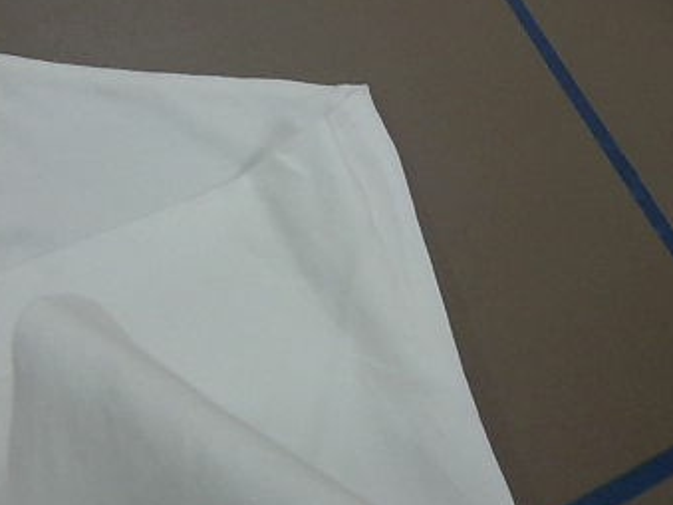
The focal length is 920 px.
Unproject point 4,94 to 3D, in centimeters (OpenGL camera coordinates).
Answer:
(-13.8, 6.6, -38.9)

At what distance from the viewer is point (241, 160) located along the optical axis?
1.321 ft

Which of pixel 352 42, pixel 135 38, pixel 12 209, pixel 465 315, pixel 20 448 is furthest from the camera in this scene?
pixel 352 42

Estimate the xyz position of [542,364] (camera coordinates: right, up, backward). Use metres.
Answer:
(0.088, -0.048, -0.393)

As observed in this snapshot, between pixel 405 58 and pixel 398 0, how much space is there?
0.128ft

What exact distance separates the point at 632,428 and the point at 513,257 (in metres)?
0.088

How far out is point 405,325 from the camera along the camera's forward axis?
1.244ft

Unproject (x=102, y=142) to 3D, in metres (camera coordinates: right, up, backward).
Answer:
(-0.098, 0.046, -0.390)

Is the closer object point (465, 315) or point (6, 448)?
point (6, 448)

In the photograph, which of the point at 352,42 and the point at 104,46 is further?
the point at 352,42

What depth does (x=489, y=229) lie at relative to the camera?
0.420 metres

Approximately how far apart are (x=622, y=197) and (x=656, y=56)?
0.109m

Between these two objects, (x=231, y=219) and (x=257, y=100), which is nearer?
(x=231, y=219)

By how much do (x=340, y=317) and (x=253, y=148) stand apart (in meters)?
0.087

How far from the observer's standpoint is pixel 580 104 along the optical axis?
1.557 ft

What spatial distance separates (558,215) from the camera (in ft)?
1.425

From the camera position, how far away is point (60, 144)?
15.14 inches

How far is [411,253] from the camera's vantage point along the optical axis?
0.399m

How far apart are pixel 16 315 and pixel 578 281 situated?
238 millimetres

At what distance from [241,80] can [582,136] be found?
0.576ft

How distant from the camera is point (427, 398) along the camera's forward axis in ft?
1.201

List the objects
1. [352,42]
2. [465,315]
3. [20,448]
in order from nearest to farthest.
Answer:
[20,448] < [465,315] < [352,42]

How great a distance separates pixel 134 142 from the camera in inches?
15.51
